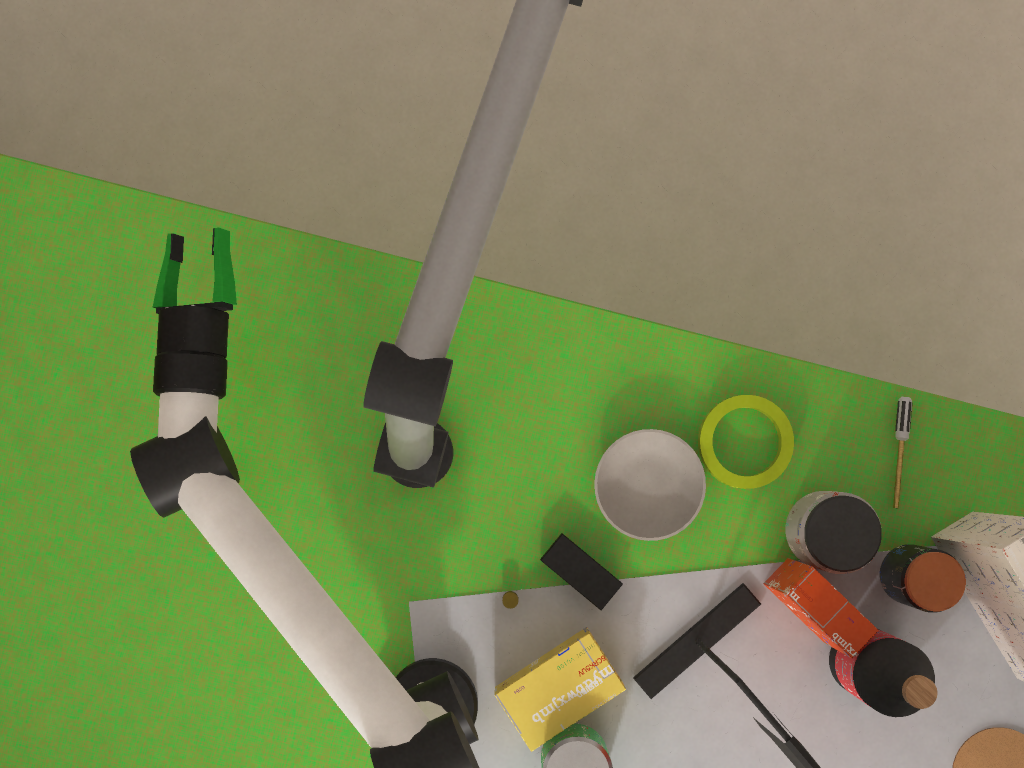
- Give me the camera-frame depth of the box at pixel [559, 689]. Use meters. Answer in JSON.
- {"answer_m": 2.02}
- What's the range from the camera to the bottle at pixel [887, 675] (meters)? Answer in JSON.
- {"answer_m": 1.87}
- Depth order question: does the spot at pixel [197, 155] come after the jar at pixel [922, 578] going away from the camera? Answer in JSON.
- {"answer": true}
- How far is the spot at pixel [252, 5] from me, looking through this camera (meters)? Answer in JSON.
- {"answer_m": 2.77}
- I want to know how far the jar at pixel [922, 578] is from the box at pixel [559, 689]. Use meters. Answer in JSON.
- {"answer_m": 0.40}
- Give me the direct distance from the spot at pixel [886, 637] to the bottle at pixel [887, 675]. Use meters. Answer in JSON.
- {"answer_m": 0.09}
